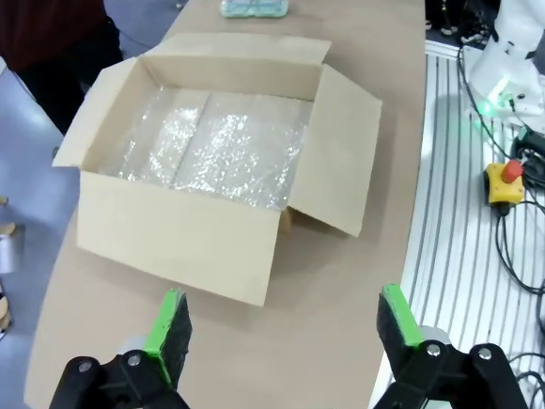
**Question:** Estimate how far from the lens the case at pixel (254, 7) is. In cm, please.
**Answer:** ~69.3 centimeters

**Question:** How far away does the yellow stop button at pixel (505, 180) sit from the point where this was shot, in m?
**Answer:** ~0.579 meters

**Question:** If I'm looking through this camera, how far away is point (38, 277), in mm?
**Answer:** ~1509 millimeters

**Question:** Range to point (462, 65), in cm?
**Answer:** ~76.6 centimeters

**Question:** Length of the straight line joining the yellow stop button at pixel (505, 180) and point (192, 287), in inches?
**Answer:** ~24.9 inches

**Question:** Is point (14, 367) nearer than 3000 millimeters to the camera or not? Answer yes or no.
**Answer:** Yes

